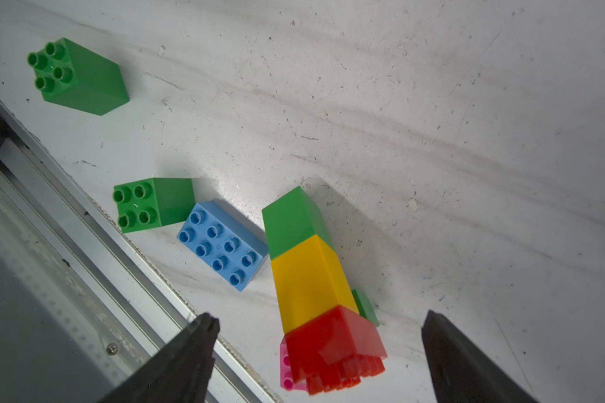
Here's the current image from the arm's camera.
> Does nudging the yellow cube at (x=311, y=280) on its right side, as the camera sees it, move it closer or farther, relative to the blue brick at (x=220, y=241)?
Closer
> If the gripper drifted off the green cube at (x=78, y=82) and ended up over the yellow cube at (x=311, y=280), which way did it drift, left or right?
Right
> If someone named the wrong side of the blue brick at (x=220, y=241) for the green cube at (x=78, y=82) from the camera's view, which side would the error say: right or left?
Right
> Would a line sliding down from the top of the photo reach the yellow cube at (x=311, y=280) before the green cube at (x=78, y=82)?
No
